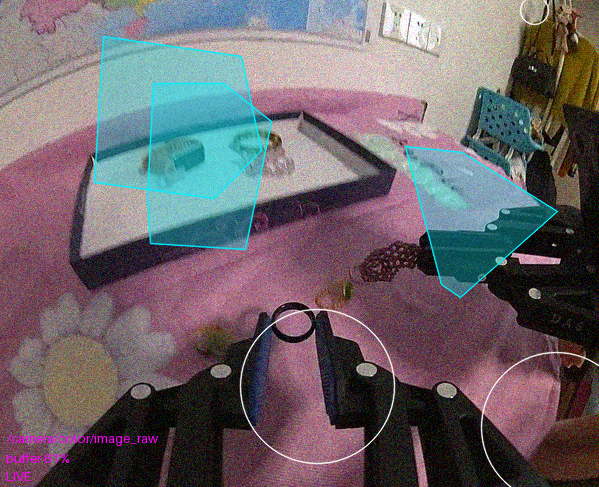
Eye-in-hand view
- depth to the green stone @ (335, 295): 17.6 centimeters
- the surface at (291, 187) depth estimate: 26.0 centimeters
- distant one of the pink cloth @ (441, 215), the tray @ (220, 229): the pink cloth
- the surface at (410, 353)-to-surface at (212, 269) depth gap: 3.1 centimeters
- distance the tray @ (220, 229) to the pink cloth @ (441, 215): 22.7 centimeters
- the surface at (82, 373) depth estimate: 10.6 centimeters
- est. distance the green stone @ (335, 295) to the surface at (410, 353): 6.4 centimeters
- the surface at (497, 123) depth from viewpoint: 70.0 centimeters
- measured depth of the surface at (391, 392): 6.6 centimeters
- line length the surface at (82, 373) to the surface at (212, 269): 11.7 centimeters
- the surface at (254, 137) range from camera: 33.5 centimeters
